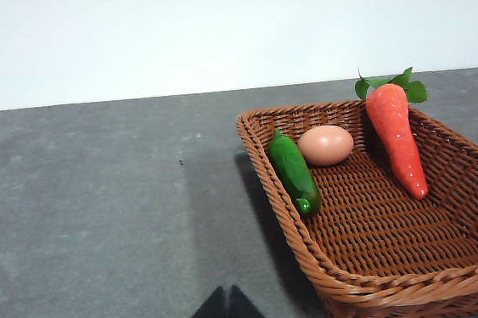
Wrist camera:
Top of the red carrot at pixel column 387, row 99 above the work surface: 9 centimetres
